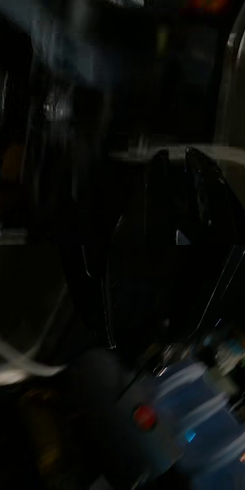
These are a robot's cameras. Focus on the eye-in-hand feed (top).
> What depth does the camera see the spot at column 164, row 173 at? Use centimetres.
It's about 8.9 centimetres away.
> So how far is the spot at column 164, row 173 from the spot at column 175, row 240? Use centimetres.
Best guess: 2.3 centimetres.
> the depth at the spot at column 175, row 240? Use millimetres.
70 millimetres.
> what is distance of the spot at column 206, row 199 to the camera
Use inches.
3.0 inches, roughly.
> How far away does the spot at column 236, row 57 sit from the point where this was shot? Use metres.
Estimated at 0.590 metres.
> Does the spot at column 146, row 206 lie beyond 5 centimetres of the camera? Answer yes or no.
yes
